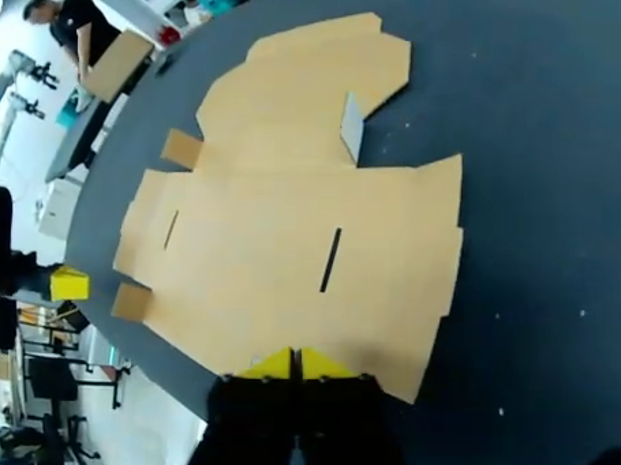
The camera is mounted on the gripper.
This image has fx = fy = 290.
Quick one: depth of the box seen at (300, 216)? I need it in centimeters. Approx. 21.3 cm
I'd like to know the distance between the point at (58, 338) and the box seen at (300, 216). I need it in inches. Approx. 117.8 in
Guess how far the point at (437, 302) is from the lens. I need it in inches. Approx. 5.0 in
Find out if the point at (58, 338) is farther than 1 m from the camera Yes
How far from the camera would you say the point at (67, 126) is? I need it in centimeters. Approx. 144.4 cm
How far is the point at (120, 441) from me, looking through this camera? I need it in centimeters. Approx. 125.6 cm
